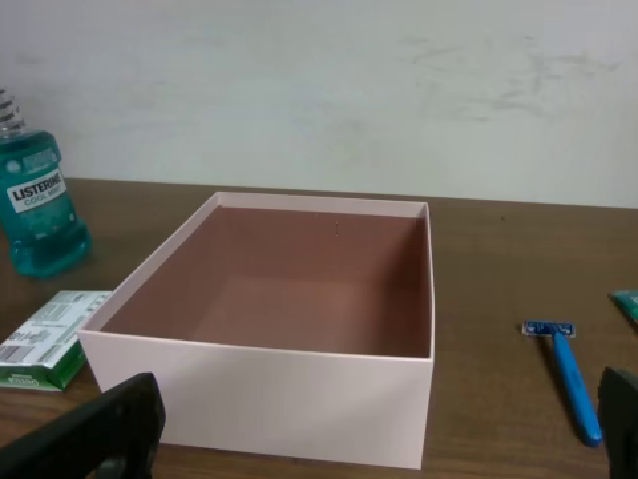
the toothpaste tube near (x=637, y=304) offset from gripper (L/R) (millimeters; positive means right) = 242
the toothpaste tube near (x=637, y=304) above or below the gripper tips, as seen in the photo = above
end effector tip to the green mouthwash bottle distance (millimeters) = 447
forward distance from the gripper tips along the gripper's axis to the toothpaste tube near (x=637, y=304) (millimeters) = 261
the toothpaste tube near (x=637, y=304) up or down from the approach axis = down
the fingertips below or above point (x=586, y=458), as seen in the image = above
